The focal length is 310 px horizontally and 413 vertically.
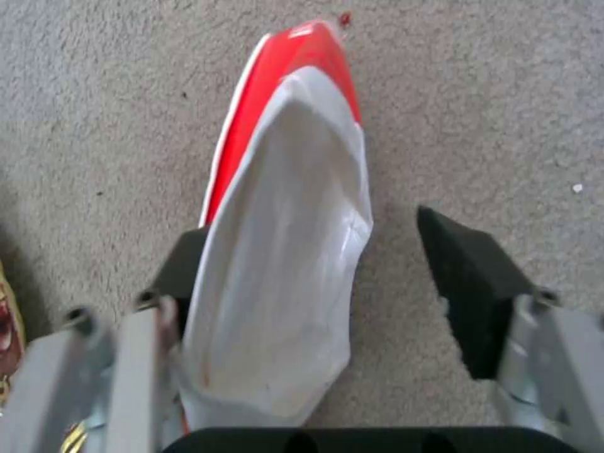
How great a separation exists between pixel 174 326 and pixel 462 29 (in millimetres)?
165

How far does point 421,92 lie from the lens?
157 mm

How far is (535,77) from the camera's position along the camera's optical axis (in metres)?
0.147

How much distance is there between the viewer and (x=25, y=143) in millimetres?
205

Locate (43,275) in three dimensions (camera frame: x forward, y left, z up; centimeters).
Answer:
(19.2, 16.3, -2.4)

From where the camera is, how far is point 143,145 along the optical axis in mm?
190

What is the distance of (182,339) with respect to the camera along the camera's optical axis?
0.084 meters

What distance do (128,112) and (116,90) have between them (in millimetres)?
16

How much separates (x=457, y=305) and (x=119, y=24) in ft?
0.753

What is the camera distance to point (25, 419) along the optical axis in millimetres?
61

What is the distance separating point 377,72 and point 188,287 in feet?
0.419

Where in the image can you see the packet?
[283,251]

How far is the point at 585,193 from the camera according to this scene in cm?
13.8

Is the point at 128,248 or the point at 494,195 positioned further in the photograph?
the point at 128,248

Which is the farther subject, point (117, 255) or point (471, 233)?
point (117, 255)

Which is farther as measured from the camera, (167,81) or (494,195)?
(167,81)

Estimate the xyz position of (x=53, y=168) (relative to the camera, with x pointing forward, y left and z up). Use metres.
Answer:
(0.199, 0.163, 0.028)

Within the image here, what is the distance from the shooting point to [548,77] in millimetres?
146
